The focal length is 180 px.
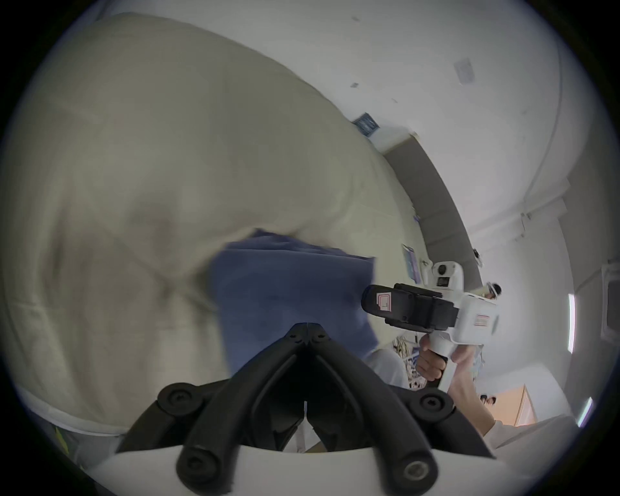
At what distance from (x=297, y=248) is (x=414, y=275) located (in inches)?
24.99

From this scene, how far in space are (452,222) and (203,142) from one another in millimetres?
1163

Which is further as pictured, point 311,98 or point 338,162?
point 311,98

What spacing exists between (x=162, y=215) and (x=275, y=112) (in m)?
0.332

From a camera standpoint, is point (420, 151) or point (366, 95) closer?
point (366, 95)

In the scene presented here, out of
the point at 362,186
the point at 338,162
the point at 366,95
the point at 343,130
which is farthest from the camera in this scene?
the point at 366,95

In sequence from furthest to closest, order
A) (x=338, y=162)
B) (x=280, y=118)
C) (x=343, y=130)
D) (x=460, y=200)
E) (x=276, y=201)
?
(x=460, y=200) > (x=343, y=130) > (x=338, y=162) > (x=280, y=118) > (x=276, y=201)

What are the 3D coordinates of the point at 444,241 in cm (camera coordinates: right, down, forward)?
(76.1, -4.5, 86.7)

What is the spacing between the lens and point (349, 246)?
337 millimetres

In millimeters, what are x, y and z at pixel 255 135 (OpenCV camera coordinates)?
(-88, -181, 247)

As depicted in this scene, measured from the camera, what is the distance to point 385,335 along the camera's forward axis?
0.380 meters

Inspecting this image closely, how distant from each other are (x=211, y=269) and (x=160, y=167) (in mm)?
117

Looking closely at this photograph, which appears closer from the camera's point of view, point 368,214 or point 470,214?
point 368,214

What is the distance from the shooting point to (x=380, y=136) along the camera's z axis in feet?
3.747

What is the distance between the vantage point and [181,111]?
156mm

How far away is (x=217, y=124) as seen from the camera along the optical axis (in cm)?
19.6

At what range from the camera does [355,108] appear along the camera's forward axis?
3.016 ft

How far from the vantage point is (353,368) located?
0.062 meters

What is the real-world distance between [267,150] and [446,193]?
110.5 centimetres

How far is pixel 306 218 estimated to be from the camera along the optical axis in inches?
10.52

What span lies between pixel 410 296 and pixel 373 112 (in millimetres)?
1269

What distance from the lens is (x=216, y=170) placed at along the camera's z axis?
178 mm

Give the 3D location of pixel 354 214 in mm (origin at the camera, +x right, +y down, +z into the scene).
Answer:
(98, -78, 401)
